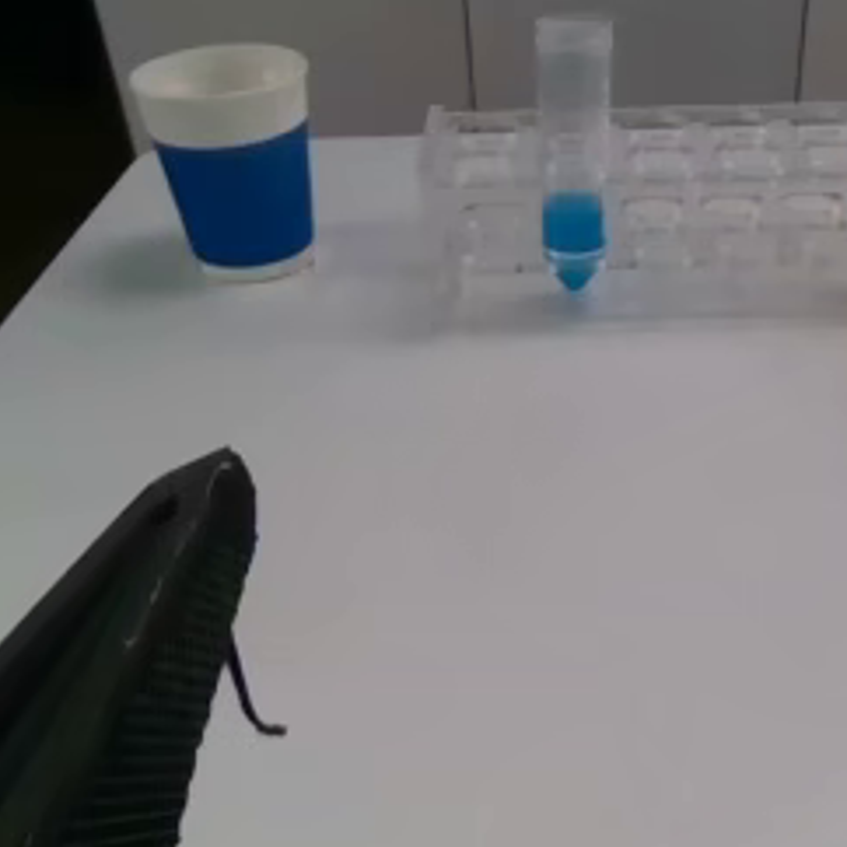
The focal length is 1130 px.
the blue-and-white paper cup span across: 0.063m.
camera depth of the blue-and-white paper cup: 0.474m.
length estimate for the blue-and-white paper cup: 0.107m.
